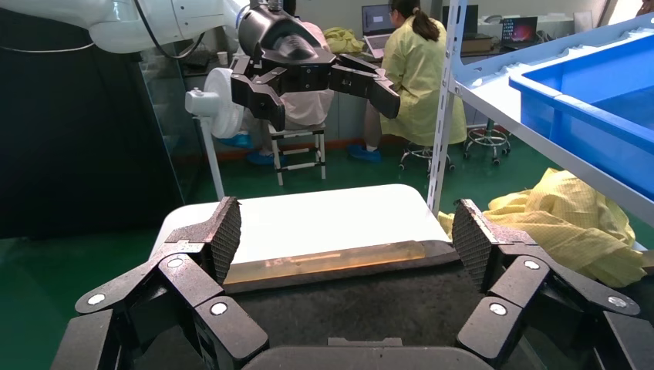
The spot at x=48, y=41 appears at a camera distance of 137cm.
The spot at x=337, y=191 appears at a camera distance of 81cm.
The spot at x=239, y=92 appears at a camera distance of 30cm.
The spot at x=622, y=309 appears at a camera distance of 8cm.
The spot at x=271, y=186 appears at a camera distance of 233cm.
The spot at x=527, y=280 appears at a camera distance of 9cm.
